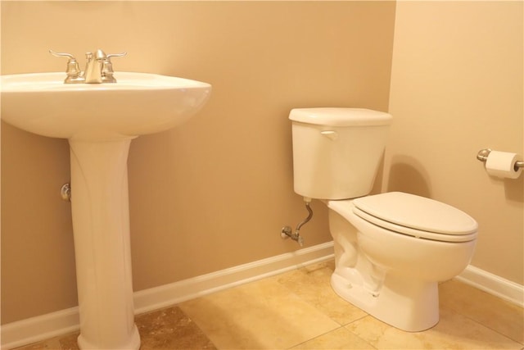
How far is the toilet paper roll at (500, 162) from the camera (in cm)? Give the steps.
Edge pixels: (485, 169), (521, 169)
Actual size: about 13.4 cm
Size in pixels = 521 - 485 = 36 px
Focal length: about 430 px
Distance from the camera = focal length * actual size / size in pixels = 430 * 13.4 / 36 = 160.1 cm
